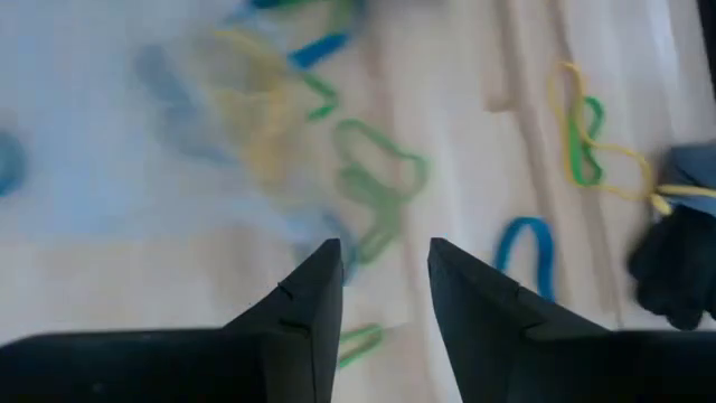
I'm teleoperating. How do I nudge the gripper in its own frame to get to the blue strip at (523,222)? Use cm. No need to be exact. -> Shift 12 cm to the right, 6 cm down and 16 cm forward.
